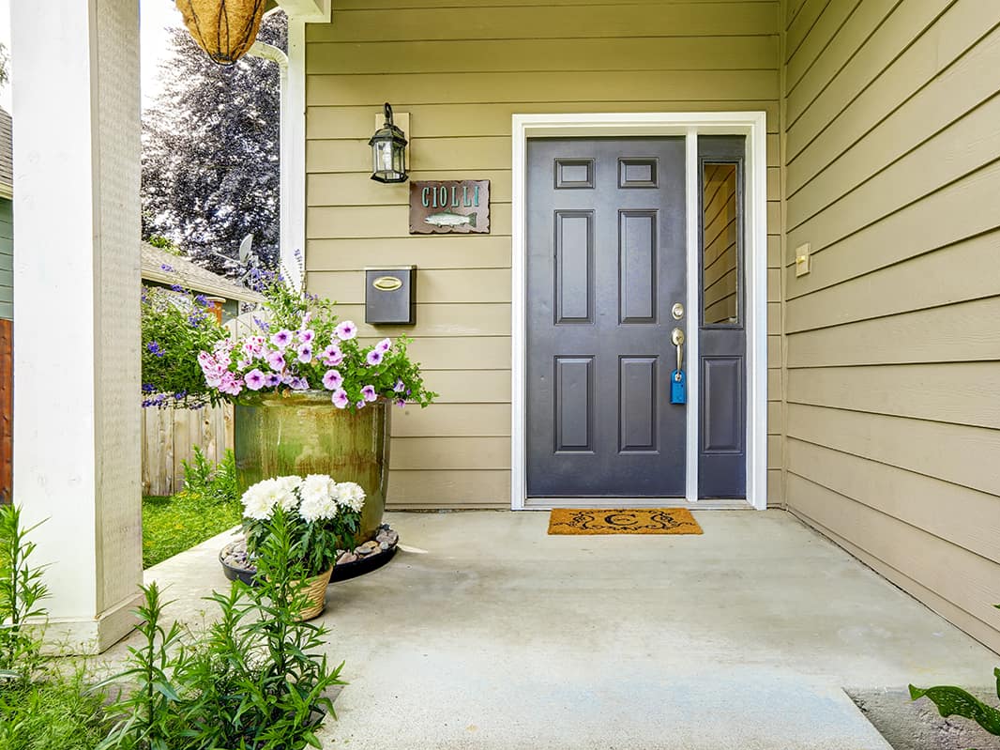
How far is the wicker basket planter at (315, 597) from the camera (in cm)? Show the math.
Endpoints: (332, 568), (300, 620)
True size ≈ 16.9 cm
Apparent size = √((332 - 300)² + (620 - 568)²) = 61 px
Focal length ≈ 580 px
Distance from the camera = focal length · true size / apparent size = 580 · 16.9 / 61 = 160.7 cm
